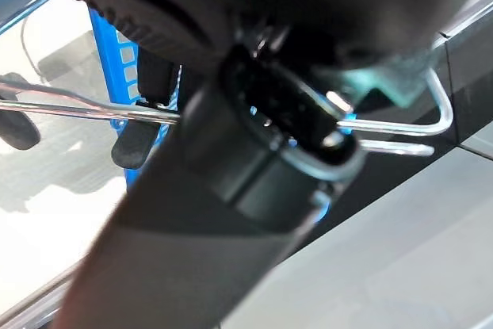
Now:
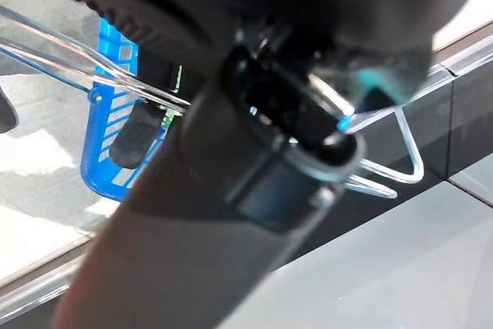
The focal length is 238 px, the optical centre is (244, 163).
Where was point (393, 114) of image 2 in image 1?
hidden
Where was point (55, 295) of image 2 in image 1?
hidden
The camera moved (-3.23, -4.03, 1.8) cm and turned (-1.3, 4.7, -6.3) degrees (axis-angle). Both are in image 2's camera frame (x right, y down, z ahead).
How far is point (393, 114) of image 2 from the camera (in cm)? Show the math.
Match in image 1: hidden, so can't triangulate
Depth by eye ≈ 43.9 cm
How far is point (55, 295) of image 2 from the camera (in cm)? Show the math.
Match in image 1: hidden, so can't triangulate
Depth by eye ≈ 45.6 cm
